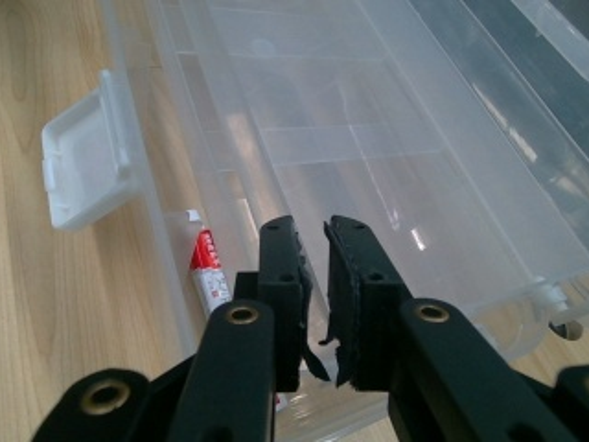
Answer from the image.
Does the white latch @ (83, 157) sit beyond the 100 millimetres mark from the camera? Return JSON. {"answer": true}
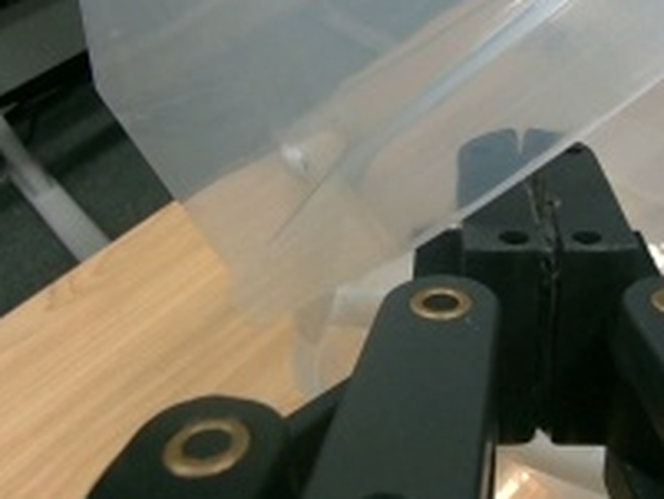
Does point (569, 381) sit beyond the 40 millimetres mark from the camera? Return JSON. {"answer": true}
